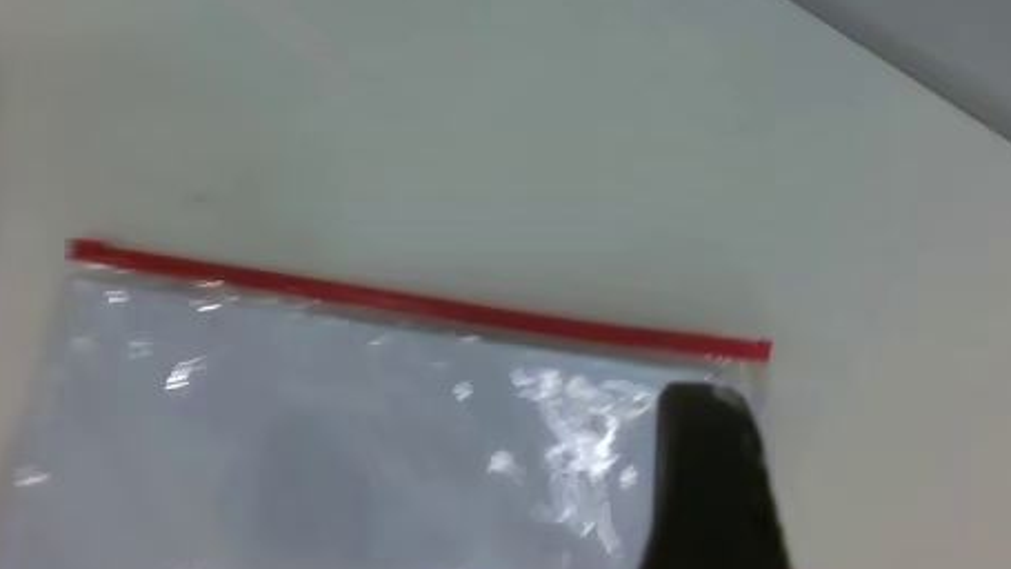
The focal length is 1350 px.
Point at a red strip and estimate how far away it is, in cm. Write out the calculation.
Position in the image: (98, 252)
Edges: (67, 251), (768, 355)
Apparent size = √((768 - 67)² + (355 - 251)²) = 709 px
Real size ≈ 32.5 cm
Distance = focal length · real size / apparent size = 1350 · 32.5 / 709 = 61.9 cm
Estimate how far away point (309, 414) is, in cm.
59.6
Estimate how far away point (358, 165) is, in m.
0.64
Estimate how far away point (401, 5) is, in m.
0.68
